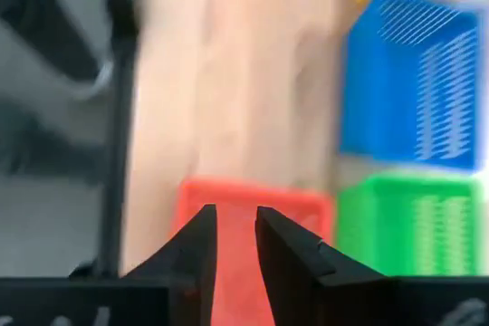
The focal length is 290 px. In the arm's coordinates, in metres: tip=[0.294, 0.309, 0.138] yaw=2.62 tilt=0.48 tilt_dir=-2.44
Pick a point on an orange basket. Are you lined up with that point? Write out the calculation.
Orange basket: at (236, 273)
Where the gripper would land: (194, 201)
Offset right in the image ≈ 0.038 m
Offset up in the image ≈ -0.061 m
Image right, in the arm's axes = (cos(yaw), sin(yaw)) = (cos(2.62), sin(2.62)) = (-0.867, 0.498)
Image up, in the arm's axes = (-sin(yaw), cos(yaw)) = (-0.498, -0.867)
Move = offset right × image right + offset up × image up = 0.038 × (-0.867, 0.498) + (-0.061) × (-0.498, -0.867) = (-0.003, 0.072) m
Goal = tip + move = (0.294, 0.309) + (-0.003, 0.072) = (0.291, 0.381) m
Length of the move = √((-0.003)² + 0.072²) = 0.072 m
Lined up (within 0.02 m)? 0.072 ≥ 0.02, so no
